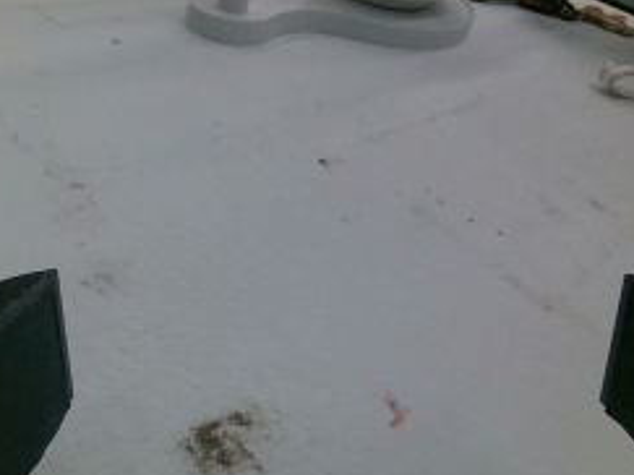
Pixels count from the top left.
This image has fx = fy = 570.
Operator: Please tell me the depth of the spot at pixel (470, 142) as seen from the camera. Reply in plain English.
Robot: The spot at pixel (470, 142) sits about 331 mm away.
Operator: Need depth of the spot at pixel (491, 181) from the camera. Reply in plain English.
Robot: 302 mm, roughly.
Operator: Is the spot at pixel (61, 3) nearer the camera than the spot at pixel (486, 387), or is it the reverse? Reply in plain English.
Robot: The spot at pixel (486, 387) is closest.
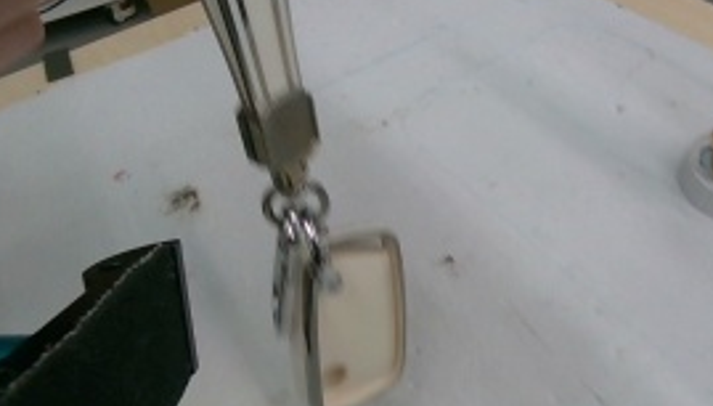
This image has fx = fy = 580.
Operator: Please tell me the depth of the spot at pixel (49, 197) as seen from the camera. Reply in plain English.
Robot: The spot at pixel (49, 197) sits about 357 mm away.
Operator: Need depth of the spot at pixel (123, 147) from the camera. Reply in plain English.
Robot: 382 mm, roughly.
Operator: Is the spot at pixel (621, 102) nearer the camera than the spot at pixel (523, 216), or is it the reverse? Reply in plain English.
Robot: The spot at pixel (523, 216) is closest.
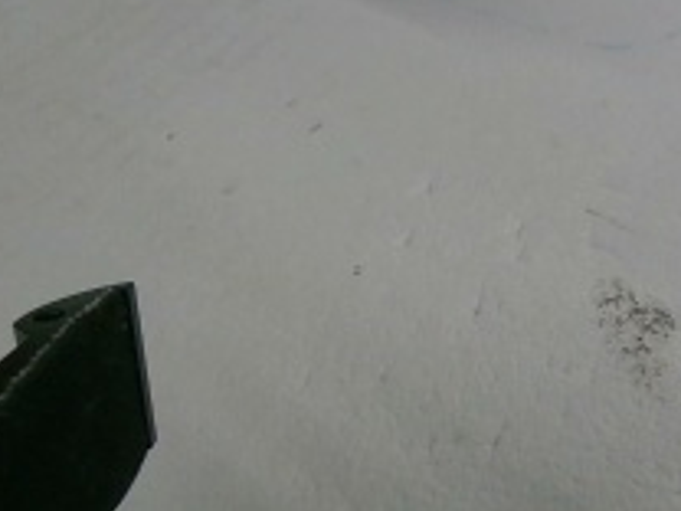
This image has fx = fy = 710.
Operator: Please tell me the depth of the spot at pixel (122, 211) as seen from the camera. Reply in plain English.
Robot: The spot at pixel (122, 211) sits about 204 mm away.
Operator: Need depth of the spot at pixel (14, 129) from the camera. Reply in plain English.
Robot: 234 mm, roughly.
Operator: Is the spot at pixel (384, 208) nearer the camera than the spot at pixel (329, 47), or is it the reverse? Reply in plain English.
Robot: The spot at pixel (384, 208) is closest.
